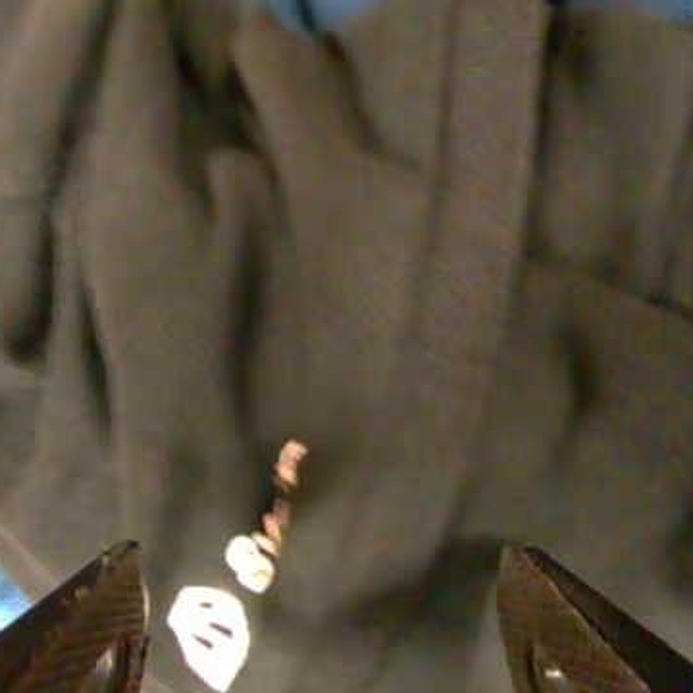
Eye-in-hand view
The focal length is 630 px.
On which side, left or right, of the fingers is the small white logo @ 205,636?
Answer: left
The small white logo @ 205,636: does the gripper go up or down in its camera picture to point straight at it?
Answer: down
